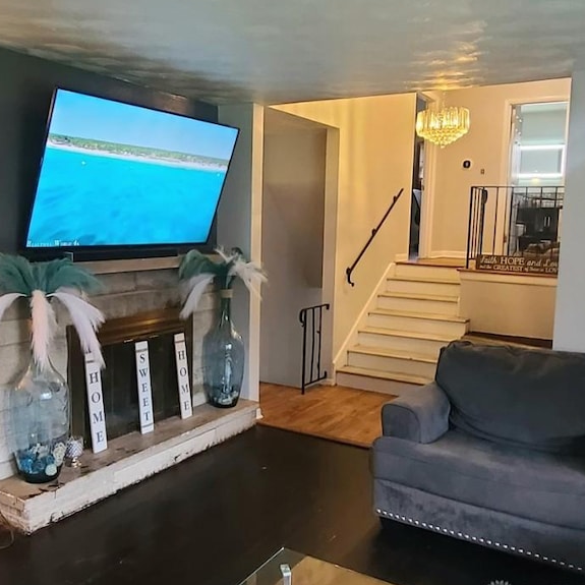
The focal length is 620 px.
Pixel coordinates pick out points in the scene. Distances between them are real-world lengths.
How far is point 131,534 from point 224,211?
2.37 metres

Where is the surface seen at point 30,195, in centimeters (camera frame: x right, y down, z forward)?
(-135, -50, 316)

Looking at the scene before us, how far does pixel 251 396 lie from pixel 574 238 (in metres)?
2.46

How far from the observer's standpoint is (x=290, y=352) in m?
5.89

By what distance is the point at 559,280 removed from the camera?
3.30m

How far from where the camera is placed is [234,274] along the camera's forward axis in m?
4.21

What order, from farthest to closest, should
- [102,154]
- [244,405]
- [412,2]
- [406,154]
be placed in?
[406,154] > [244,405] > [102,154] > [412,2]

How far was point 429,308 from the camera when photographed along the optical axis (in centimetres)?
616

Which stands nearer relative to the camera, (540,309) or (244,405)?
(244,405)

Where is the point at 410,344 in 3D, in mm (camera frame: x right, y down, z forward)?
(1107, 487, 5829)

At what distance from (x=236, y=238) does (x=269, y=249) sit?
1517 mm

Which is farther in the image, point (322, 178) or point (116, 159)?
point (322, 178)

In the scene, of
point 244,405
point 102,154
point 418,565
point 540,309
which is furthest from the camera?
point 540,309

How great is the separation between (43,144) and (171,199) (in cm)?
96

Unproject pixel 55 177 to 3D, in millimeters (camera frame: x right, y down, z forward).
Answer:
(-1156, -561, 2997)

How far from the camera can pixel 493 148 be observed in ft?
25.6

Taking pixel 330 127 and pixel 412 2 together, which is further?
pixel 330 127

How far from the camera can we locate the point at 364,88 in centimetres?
369

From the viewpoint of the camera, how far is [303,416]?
4748 millimetres

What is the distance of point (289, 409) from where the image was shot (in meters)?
4.95

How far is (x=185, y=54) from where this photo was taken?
2976mm

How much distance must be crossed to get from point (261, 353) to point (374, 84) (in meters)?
3.13

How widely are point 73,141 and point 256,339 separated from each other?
6.83 feet
